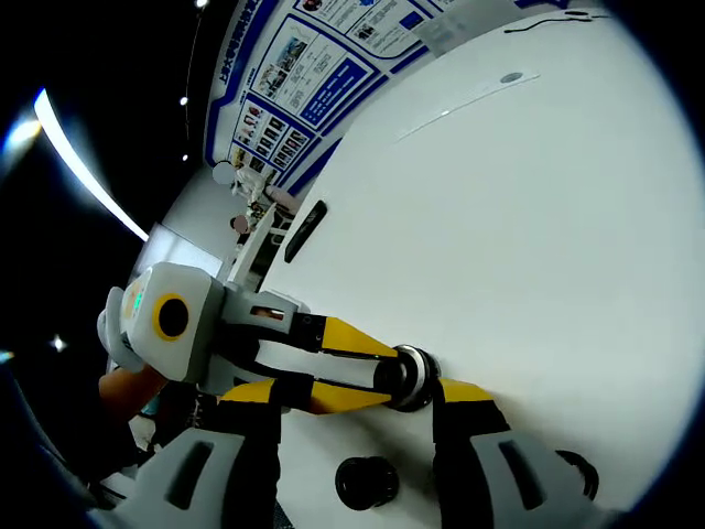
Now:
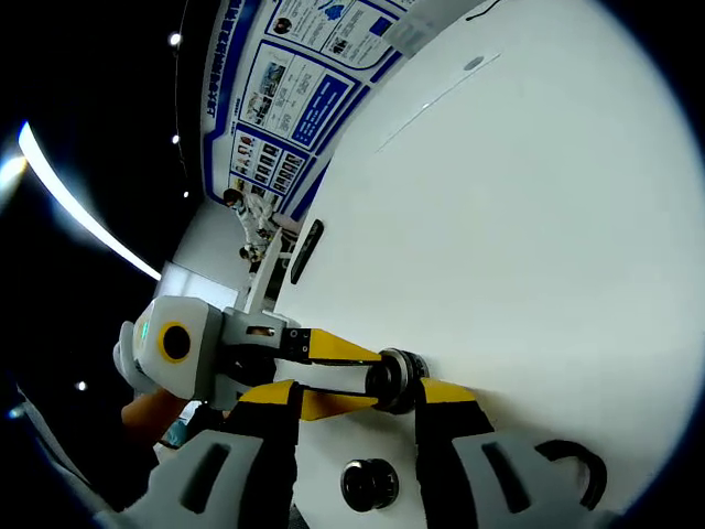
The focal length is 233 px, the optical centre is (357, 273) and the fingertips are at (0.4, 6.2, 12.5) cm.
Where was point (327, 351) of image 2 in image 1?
[343, 342]
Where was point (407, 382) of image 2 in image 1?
[423, 381]
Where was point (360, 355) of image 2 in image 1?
[377, 349]
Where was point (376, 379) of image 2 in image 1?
[387, 375]
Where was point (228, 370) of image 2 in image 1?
[225, 352]
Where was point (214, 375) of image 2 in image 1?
[209, 355]
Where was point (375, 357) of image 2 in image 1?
[391, 353]
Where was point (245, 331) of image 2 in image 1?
[249, 310]
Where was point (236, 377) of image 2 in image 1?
[233, 360]
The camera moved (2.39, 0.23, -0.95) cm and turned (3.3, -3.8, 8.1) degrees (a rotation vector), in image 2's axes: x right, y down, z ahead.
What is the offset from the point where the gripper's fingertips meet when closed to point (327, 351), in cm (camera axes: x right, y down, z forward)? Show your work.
In image 1: (343, 342)
Lens distortion: small
With the camera's turn undone = (343, 342) rotated by (-3.3, 3.8, -8.1) degrees = (369, 357)
Shift in x = 369 - 327 = 42 px
Pixels from centre = 369 - 357 = 12 px
Depth = (focal length * move right - pixels from centre * move ahead) / shift = (233 * 2.39 - 12 * (-0.95)) / 42 = (556.87 - (-11.4)) / 42 = 568.27 / 42 = 13.5 cm
Right of the camera: about -1.8 cm
Down from the camera: about 4.7 cm
From the fingertips = (right, down, depth) - fingertips = (-1.8, 4.7, 13.5) - (0.4, 6.2, 12.5) = (-2.2, -1.5, 1.0) cm
Between the fingers? maybe
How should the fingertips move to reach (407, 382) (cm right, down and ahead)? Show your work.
In image 1: (423, 381)
Lens distortion: too large to triangulate
Depth by eye: about 11.7 cm
Right of the camera: about 2.8 cm
Down from the camera: about 6.0 cm
From the fingertips = (right, down, depth) - fingertips = (2.8, 6.0, 11.7) - (0.4, 6.2, 12.5) = (2.4, -0.2, -0.8) cm
Between the fingers? maybe
